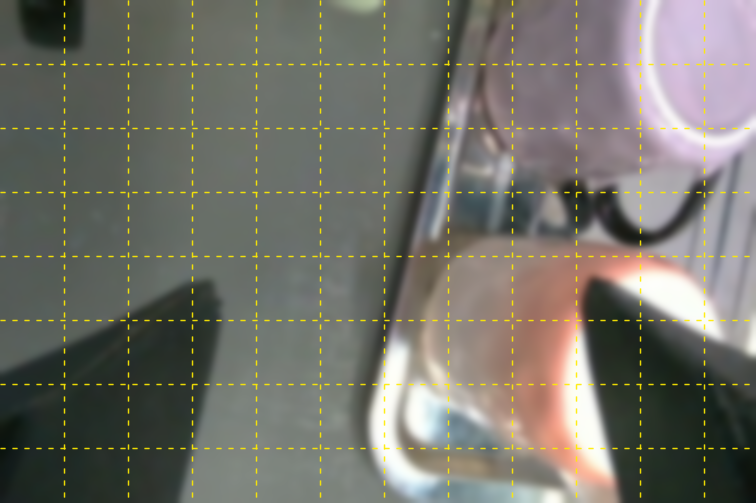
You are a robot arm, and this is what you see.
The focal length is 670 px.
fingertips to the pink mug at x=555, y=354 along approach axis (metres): 0.022
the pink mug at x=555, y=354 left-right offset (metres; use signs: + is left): -0.051
